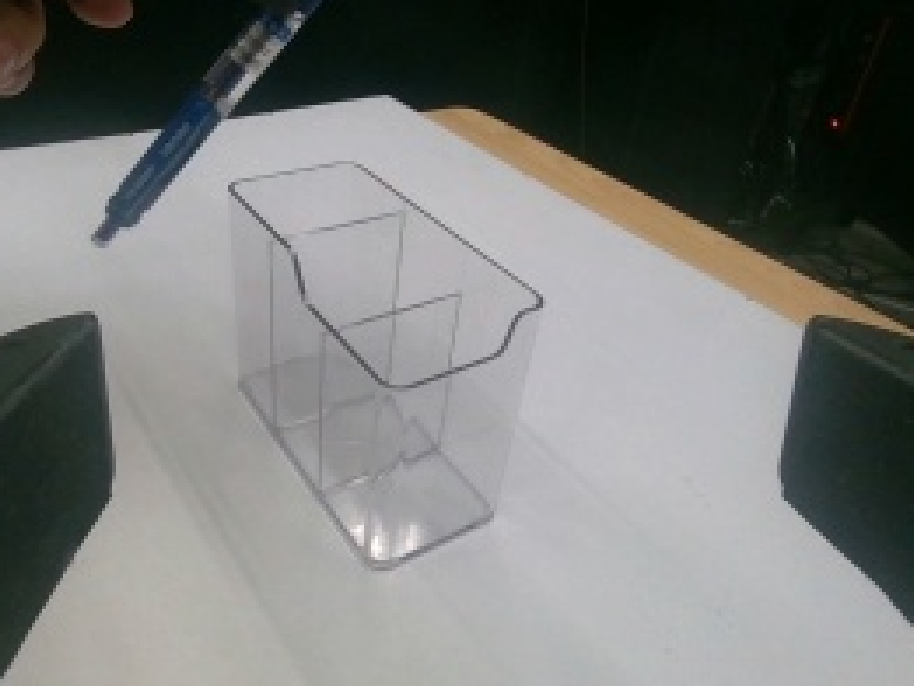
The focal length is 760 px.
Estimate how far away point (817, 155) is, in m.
2.011
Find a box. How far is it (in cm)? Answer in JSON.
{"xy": [390, 323], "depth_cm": 27.4}
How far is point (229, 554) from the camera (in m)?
0.279
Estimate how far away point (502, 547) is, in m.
0.289
